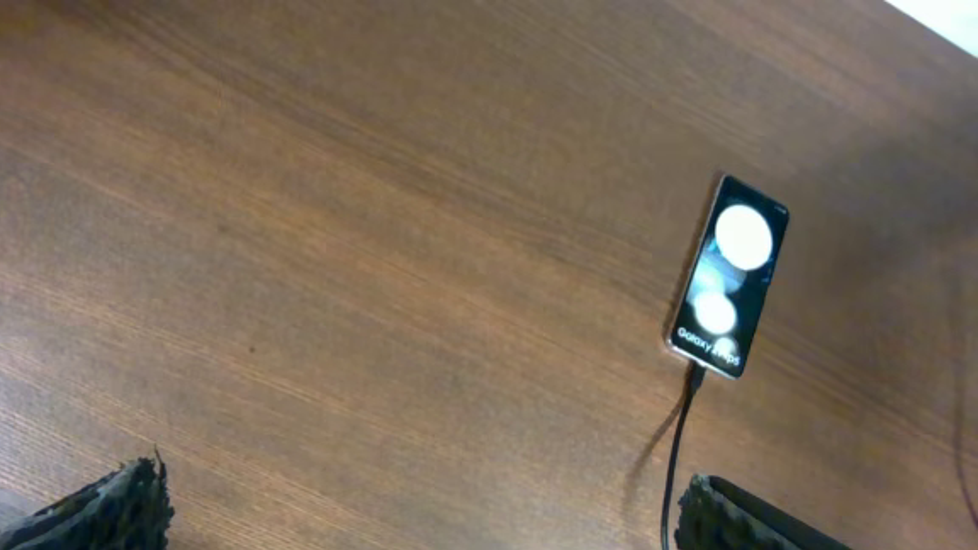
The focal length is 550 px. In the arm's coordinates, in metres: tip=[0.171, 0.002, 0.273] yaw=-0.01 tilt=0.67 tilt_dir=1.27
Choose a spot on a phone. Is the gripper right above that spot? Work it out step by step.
Phone: pixel (724, 297)
Where the gripper would land: (337, 432)
Gap right in the picture ≈ 0.308 m
Gap up in the picture ≈ 0.109 m
Picture right, in the arm's axes = (cos(yaw), sin(yaw)) = (cos(-0.01), sin(-0.01)) = (1.000, -0.010)
Picture up, in the arm's axes = (-sin(yaw), cos(yaw)) = (0.010, 1.000)
Move = gap right · picture right + gap up · picture up = 0.308 · (1.000, -0.010) + 0.109 · (0.010, 1.000) = (0.309, 0.106) m
Goal = tip + move = (0.171, 0.002) + (0.309, 0.106) = (0.480, 0.108) m
Length of the move = √(0.309² + 0.106²) = 0.327 m
Lined up (within 0.02 m)? 0.327 ≥ 0.02, so no
